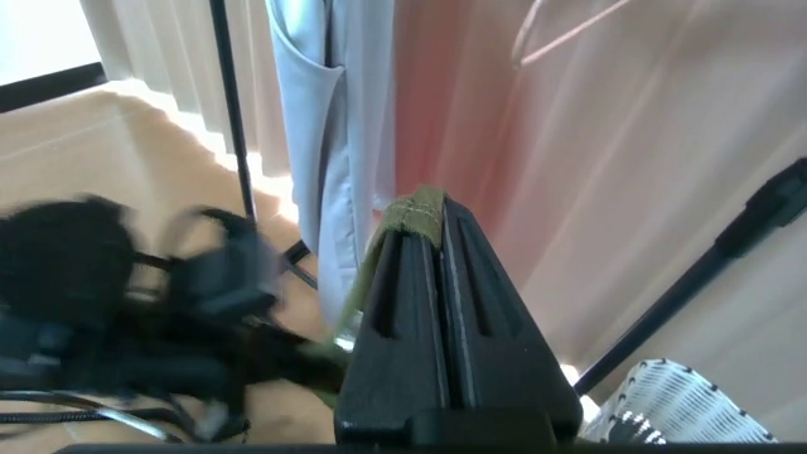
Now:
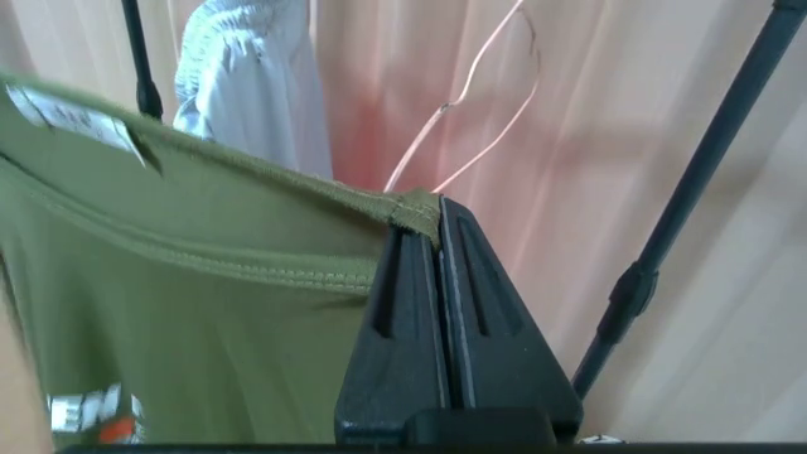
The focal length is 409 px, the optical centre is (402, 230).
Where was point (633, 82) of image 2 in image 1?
out of view
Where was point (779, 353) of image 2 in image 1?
out of view
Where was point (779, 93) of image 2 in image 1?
out of view
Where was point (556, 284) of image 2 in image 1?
[642, 199]
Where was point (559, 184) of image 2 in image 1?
[675, 78]
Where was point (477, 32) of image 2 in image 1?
out of view
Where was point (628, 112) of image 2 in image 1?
out of view
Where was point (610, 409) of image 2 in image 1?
[672, 337]
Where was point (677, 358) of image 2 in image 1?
[769, 294]
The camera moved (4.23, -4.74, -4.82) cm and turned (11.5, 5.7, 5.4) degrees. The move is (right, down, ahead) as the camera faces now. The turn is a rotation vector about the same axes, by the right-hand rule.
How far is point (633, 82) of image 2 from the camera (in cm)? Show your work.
Match in image 1: out of view, so can't triangulate
Depth by eye ≈ 56.0 cm
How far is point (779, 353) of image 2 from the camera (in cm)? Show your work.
Match in image 1: out of view, so can't triangulate
Depth by eye ≈ 65.3 cm
